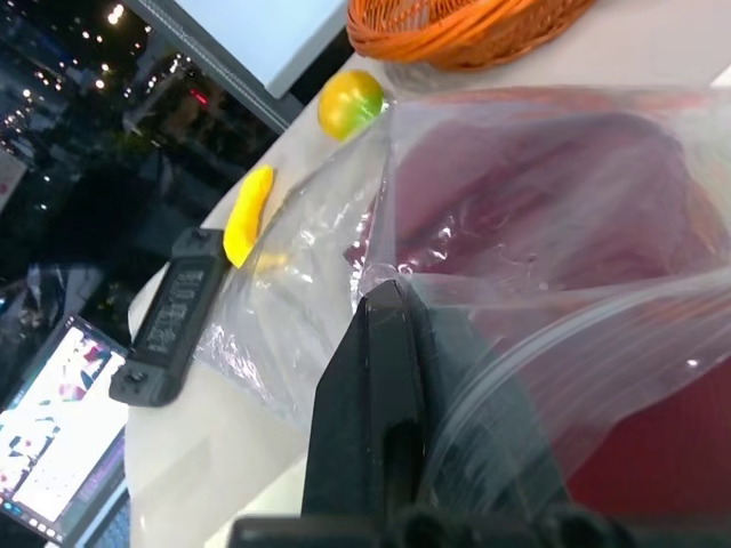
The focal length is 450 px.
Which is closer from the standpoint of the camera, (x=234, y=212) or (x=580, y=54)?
(x=580, y=54)

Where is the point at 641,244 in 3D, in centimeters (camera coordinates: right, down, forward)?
(8.5, -1.0, 13.6)

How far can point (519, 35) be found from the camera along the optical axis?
315mm

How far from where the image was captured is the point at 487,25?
29.4 cm

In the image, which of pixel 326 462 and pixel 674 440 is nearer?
pixel 326 462

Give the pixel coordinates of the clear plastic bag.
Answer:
(299, 244)

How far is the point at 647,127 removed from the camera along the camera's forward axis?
0.152 m

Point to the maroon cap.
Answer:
(537, 194)

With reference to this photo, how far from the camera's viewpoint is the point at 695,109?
16.4 centimetres

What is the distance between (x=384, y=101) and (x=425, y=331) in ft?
1.220

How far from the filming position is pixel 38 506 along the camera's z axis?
0.729 metres

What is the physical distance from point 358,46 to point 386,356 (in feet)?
1.172

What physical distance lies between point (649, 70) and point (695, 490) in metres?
0.253

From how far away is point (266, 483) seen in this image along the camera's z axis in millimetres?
318

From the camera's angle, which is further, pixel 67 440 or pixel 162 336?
pixel 67 440

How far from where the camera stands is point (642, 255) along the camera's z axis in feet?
0.440

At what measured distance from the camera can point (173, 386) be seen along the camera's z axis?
45.0 centimetres

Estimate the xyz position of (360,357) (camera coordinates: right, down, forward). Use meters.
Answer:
(0.000, 0.013, 0.071)
